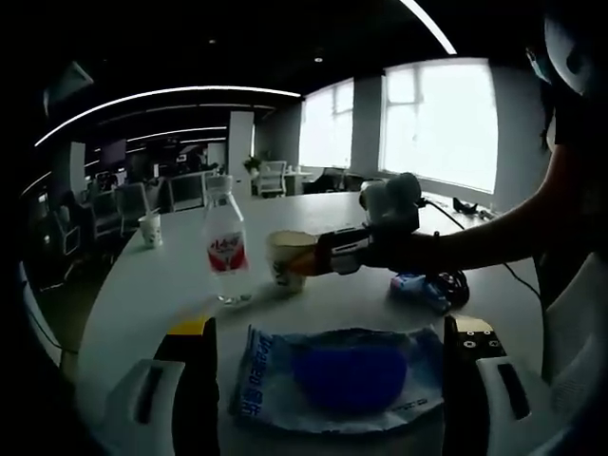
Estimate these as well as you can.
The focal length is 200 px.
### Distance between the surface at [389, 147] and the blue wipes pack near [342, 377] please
Approximately 3.04 meters.

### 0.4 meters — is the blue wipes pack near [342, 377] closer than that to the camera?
Yep.

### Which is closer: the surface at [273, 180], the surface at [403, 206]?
The surface at [403, 206].

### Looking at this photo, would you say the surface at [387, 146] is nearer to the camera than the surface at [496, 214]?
Nope.

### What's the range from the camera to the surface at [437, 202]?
Approximately 1.27 meters.

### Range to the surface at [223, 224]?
Approximately 0.21 meters.

